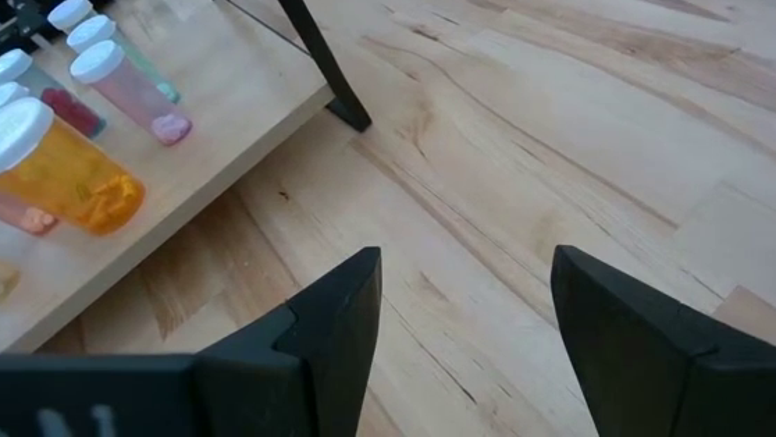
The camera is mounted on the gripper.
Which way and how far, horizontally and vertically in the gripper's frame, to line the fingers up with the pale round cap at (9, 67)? 25.8 cm to the left; 2.9 cm up
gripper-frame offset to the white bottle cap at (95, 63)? 18.2 cm to the left; 3.4 cm up; 14.7 cm forward
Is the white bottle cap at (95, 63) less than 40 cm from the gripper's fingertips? yes
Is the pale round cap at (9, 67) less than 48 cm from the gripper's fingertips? yes
